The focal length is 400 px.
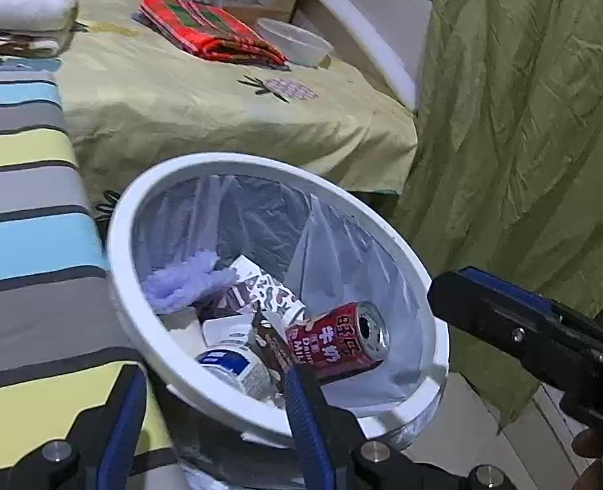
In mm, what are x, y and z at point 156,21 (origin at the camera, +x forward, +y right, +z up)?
(797, -311, 536)

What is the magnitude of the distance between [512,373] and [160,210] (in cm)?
106.5

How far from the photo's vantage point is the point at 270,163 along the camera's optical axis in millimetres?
337

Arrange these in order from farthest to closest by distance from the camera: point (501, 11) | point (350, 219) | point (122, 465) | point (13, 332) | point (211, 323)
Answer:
1. point (501, 11)
2. point (350, 219)
3. point (211, 323)
4. point (13, 332)
5. point (122, 465)

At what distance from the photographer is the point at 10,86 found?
28.0 centimetres

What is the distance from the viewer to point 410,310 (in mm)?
308

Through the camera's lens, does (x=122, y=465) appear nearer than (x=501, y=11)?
Yes

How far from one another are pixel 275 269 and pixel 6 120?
28.1cm

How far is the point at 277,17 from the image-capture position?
1.191 meters

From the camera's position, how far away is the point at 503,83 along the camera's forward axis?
822 millimetres

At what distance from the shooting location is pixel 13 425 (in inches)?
4.47

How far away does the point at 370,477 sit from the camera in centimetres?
7.2

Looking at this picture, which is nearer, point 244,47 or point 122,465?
point 122,465

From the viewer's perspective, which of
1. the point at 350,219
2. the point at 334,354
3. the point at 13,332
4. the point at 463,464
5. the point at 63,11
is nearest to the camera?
the point at 13,332

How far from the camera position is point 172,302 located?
9.56 inches

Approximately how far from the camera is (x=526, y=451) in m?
0.935

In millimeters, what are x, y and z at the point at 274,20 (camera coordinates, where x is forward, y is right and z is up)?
(1183, -54, 743)

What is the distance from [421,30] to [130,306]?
107.2 centimetres

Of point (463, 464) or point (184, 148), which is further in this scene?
point (463, 464)

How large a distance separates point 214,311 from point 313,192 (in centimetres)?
13.3

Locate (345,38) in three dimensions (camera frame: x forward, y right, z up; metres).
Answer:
(1.127, 0.165, 0.636)

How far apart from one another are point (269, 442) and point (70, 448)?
4.64 inches

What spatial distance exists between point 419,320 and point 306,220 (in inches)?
5.34
